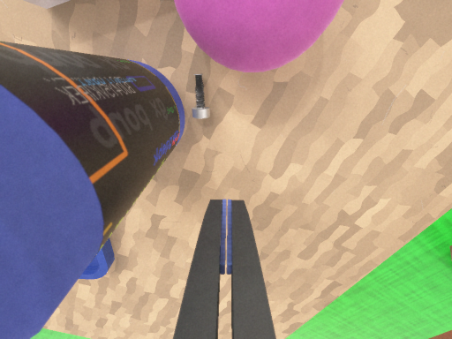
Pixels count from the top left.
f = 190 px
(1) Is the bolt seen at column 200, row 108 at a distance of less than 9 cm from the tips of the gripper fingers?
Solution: Yes.
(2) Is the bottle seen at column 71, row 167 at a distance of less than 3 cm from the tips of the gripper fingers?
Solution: No.
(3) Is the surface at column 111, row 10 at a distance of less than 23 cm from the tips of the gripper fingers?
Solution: Yes.
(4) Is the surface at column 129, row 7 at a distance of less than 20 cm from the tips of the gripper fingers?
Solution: Yes.
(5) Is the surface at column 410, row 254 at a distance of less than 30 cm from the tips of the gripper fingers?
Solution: Yes.
